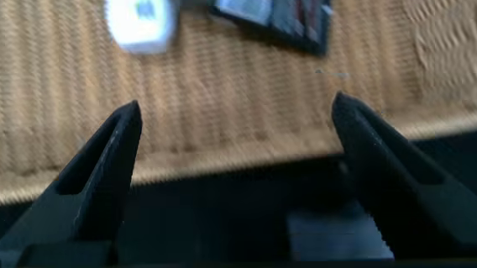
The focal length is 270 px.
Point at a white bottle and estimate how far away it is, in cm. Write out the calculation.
Location: (140, 10)
Endpoints: (107, 9), (174, 9)
Apparent span = 174 - 107 = 67 px
Actual span ~ 4.8 cm
Depth = focal length * actual span / apparent span = 270 * 4.8 / 67 = 19.3 cm
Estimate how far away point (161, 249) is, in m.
0.229
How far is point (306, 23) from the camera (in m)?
0.215
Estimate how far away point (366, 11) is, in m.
0.236
